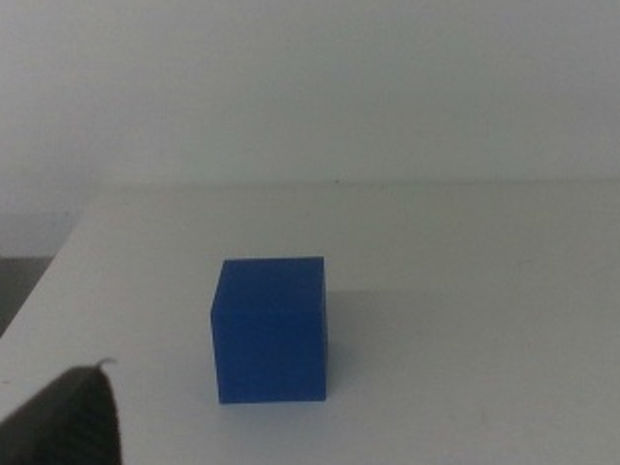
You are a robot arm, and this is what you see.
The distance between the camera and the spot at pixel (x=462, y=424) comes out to 41.1 cm.
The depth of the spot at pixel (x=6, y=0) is 60.1 cm.
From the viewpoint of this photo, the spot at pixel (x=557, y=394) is 42.7 cm away.
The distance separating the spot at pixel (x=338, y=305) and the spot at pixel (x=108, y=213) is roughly 20.0 cm.
